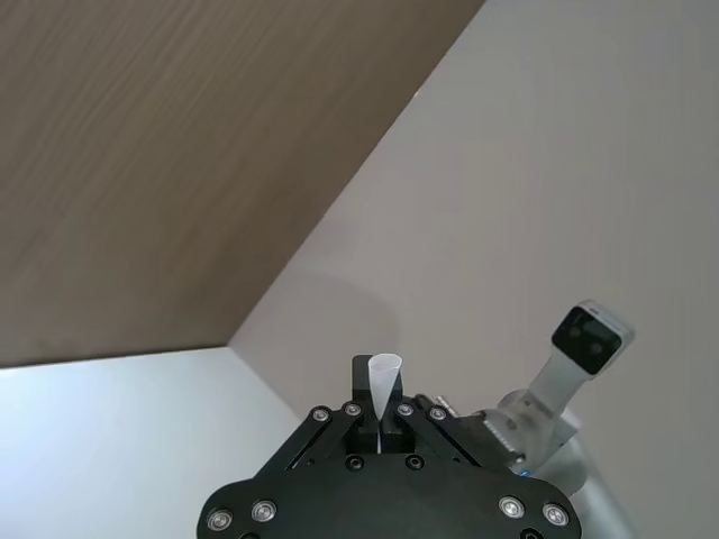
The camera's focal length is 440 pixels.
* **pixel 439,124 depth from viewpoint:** 76.1cm
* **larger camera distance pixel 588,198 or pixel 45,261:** Pixel 588,198
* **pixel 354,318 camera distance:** 78.9cm
